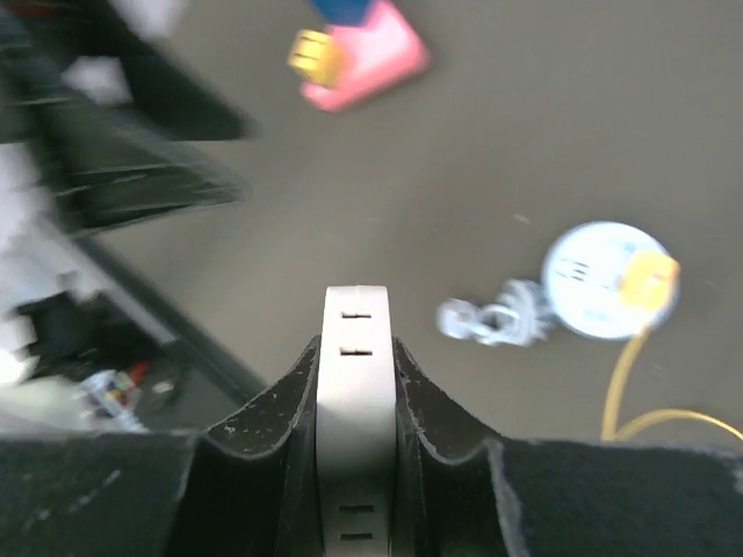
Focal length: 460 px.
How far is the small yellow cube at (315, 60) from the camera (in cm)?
45.1
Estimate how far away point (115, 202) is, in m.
0.22
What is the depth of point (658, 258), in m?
0.34
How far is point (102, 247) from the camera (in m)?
0.65
